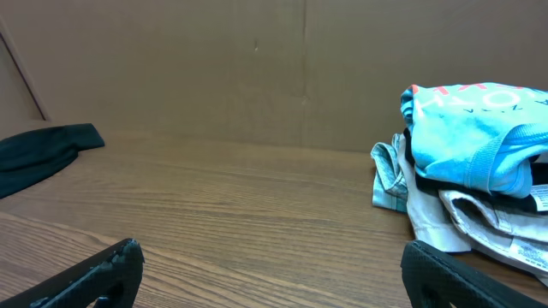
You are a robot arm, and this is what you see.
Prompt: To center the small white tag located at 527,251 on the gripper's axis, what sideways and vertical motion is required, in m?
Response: It's 0.264 m to the right and 0.140 m down.

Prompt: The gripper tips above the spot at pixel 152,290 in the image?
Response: Yes.

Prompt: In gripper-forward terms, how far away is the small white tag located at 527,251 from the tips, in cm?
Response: Roughly 14.7 cm.

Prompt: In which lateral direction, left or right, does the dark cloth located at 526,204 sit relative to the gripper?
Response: Confirmed: right.

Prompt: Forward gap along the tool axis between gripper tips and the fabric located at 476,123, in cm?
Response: Something like 22.1 cm.

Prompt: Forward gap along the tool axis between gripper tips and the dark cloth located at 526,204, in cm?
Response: 17.5 cm forward.

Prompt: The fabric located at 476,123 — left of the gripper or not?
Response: no

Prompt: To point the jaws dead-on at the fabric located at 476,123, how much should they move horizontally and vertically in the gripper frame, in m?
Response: Aligning the claw with the fabric located at 476,123 in the gripper's frame takes 0.226 m to the right and 0.026 m down.

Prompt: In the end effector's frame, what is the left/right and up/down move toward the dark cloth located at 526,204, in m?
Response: To center the dark cloth located at 526,204 on the tool axis, the gripper moves 0.271 m to the right and 0.101 m down.

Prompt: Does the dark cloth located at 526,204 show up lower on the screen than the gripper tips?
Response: No.

